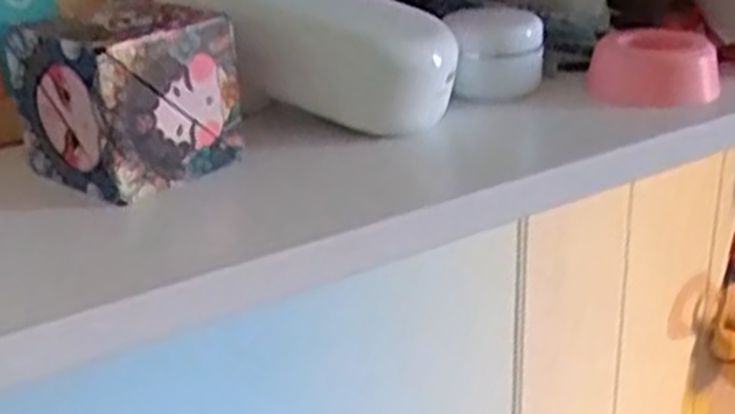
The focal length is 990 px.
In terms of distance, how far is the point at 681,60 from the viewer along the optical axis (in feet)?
1.498

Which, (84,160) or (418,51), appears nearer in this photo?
(84,160)

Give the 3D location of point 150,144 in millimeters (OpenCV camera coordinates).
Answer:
(-81, -23, 373)

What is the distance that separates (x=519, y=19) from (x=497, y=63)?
0.023 meters

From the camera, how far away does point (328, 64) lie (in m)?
0.419

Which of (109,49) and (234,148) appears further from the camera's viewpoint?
(234,148)

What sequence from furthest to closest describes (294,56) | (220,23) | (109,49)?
(294,56)
(220,23)
(109,49)

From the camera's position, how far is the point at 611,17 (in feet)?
1.709

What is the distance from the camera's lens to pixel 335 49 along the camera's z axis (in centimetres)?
41.8

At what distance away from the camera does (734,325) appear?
96.7 cm

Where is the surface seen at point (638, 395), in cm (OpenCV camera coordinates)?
(26.3, 18.3, 94.7)

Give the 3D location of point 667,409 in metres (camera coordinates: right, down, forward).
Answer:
(0.301, 0.203, 0.979)

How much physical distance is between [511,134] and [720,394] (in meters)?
0.654

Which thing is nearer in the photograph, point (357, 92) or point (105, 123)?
point (105, 123)

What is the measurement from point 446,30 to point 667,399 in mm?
660

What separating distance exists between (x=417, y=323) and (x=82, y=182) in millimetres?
511

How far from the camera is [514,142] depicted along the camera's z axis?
464 millimetres

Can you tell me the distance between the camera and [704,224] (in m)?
0.930

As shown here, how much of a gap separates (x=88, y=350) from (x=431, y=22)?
210 mm

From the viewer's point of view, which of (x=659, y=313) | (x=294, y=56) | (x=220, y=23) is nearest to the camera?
(x=220, y=23)

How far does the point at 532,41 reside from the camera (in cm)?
46.4

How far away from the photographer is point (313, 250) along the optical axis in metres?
0.333

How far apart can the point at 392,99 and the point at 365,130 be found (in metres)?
0.022
